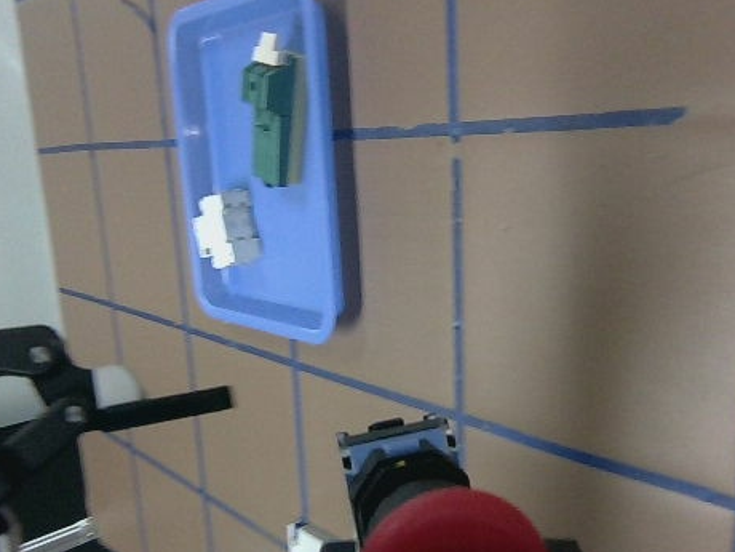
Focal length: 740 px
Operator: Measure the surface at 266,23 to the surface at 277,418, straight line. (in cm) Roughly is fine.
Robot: 42cm.
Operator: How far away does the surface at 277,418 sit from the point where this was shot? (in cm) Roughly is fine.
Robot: 85cm.
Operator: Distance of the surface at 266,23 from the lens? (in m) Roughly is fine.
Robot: 0.74m.
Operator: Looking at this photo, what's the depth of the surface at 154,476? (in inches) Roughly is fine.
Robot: 46in.
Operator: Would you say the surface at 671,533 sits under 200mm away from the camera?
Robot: No.
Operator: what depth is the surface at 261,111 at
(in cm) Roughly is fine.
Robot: 71cm.
